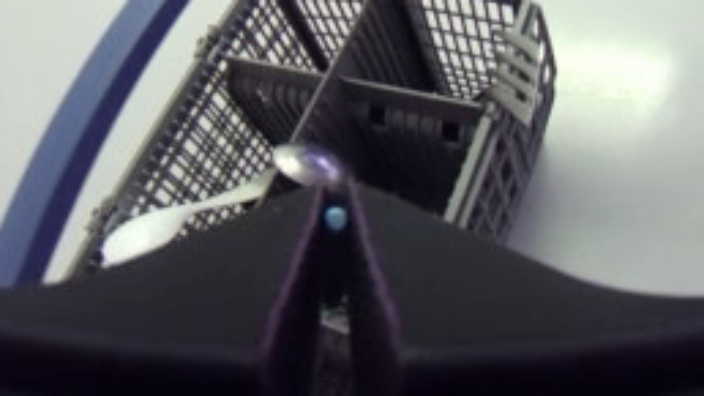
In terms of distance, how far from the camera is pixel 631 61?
343 mm

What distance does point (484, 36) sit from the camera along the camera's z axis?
0.294 meters

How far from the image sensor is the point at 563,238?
0.317 m

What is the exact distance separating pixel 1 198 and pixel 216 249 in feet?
1.592

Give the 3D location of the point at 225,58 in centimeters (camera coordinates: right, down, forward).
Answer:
(-6.4, -6.8, 29.9)

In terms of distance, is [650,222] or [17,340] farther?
[650,222]

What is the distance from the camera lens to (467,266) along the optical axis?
6.7 cm

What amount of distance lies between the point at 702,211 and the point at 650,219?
0.097 ft

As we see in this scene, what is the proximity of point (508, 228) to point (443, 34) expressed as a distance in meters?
0.106

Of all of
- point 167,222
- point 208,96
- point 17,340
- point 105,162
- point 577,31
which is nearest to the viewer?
point 17,340

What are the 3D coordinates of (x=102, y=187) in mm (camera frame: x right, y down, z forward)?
(-185, -2, 437)

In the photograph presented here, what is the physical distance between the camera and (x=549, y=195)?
0.329 metres

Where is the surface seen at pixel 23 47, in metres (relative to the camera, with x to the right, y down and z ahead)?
(-0.339, -0.139, 0.559)

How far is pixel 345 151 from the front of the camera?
29.1cm

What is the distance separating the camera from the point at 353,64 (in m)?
0.276

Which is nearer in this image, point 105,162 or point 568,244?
point 568,244

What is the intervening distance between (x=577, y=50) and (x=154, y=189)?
0.854 ft

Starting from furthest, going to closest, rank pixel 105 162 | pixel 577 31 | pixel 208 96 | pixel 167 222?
pixel 105 162 → pixel 577 31 → pixel 208 96 → pixel 167 222

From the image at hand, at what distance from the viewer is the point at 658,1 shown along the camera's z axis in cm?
35.2

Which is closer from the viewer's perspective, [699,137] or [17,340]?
[17,340]

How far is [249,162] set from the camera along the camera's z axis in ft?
1.118

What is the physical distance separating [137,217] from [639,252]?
247 millimetres

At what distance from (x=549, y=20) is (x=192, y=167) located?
242mm
